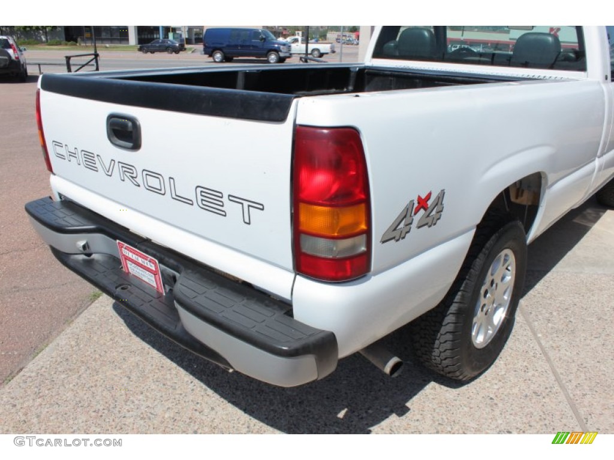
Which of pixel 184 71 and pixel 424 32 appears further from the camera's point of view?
pixel 424 32

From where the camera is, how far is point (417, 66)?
4.08 metres

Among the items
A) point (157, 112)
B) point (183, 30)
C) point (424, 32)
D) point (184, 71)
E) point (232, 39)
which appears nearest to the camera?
point (157, 112)

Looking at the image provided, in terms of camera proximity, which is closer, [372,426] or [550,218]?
[372,426]

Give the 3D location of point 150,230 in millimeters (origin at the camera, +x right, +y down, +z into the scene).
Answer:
(-685, 1, 2230)

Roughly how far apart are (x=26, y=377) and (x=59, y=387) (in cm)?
22

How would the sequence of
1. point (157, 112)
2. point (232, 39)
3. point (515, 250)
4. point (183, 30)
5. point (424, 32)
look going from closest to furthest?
point (157, 112), point (515, 250), point (424, 32), point (232, 39), point (183, 30)

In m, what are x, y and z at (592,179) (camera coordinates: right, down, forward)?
(1.93, -0.34, 3.44)

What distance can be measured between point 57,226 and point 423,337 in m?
1.86

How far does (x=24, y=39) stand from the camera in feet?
177

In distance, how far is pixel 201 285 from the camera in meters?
1.99

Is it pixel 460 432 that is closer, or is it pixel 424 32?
pixel 460 432

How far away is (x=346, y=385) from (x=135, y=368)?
1108mm

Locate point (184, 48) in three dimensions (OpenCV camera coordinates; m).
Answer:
(-10.66, -15.84, 44.44)

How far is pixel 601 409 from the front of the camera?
243 centimetres

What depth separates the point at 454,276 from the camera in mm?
2139

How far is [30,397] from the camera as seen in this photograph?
2.46 metres

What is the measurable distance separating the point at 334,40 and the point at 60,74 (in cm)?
6031

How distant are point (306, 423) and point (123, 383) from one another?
37.5 inches

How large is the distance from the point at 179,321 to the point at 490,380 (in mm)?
1627

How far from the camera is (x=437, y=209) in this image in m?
1.89

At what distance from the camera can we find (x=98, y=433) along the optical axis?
226 cm

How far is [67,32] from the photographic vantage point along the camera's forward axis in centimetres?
5422
